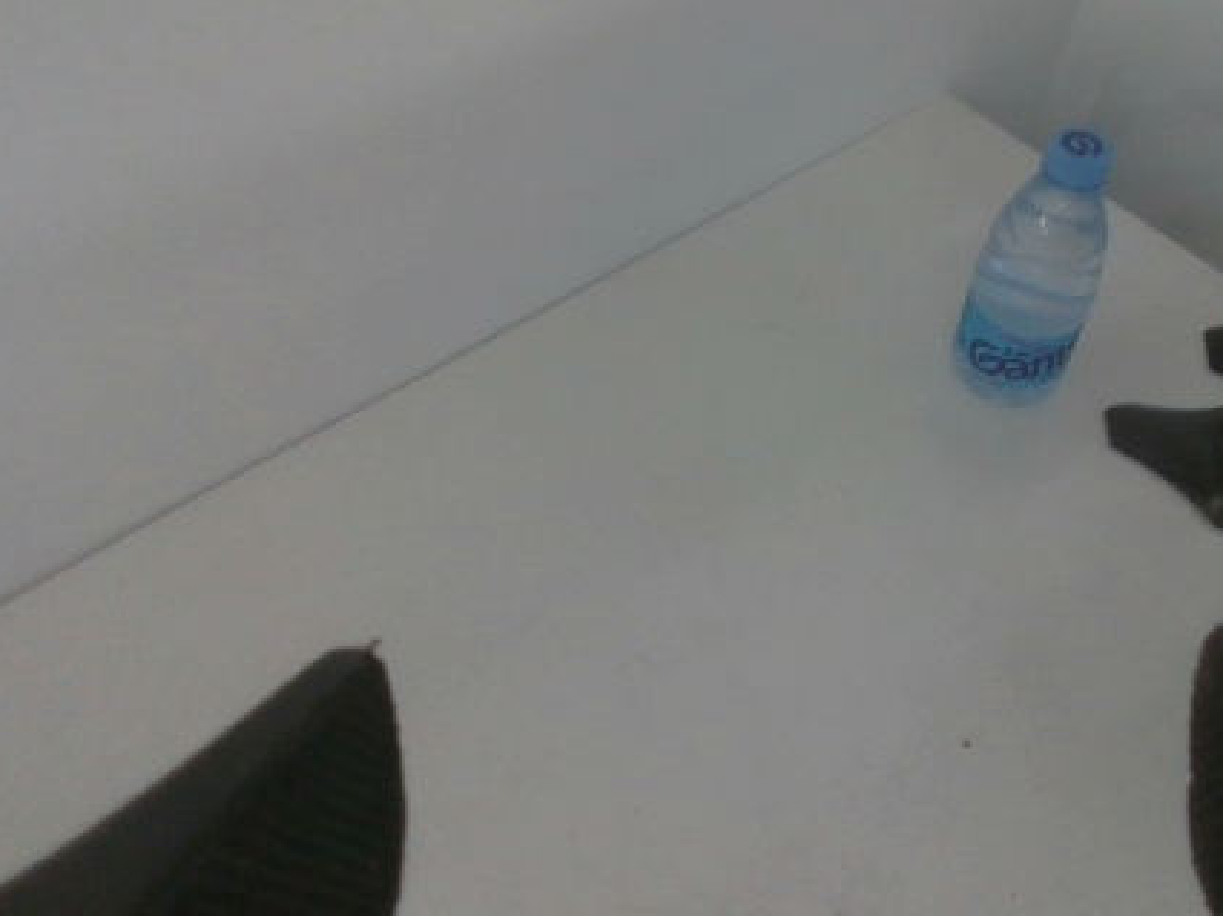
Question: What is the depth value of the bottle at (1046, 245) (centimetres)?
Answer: The bottle at (1046, 245) sits about 64.7cm away.

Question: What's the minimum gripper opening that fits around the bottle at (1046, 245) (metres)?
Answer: It measures about 0.058m.

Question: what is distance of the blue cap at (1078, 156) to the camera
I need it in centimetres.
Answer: Looks like 63.7cm.

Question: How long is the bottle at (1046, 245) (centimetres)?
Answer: 15.6cm, roughly.

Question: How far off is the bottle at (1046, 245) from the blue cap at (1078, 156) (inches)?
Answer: Roughly 1.8in in a straight line.

